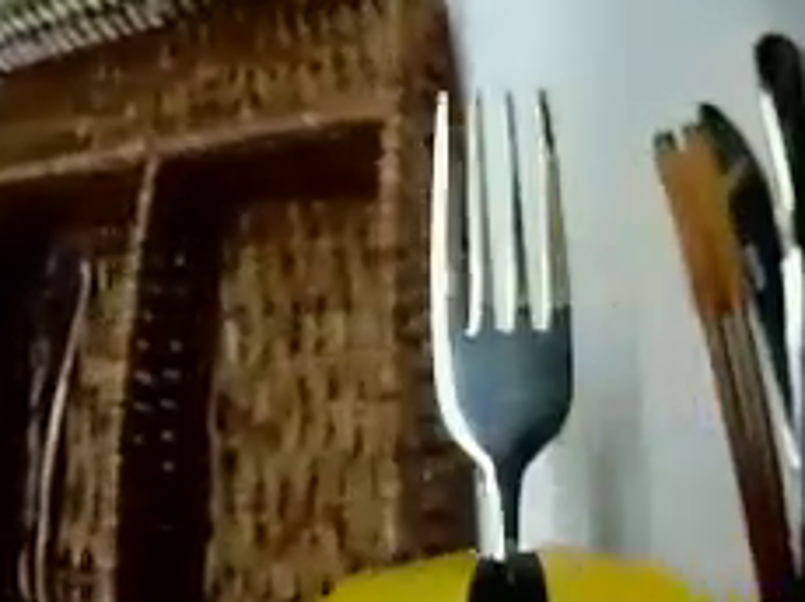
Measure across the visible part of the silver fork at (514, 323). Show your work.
True size ≈ 2.5 cm
Opposite edges: (436, 327), (569, 321)
Apparent size = √((569 − 436)² + (327 − 321)²) = 133 px
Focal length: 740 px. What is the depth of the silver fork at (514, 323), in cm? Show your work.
Depth = focal length × true size ÷ apparent size = 740 × 2.5 ÷ 133 = 13.9 cm
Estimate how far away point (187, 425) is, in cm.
19.8
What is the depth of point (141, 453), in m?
0.18
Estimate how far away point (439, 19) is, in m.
0.24
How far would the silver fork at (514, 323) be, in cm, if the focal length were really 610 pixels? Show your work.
Depth = focal length × true size ÷ apparent size = 610 × 2.5 ÷ 133 = 11.5 cm
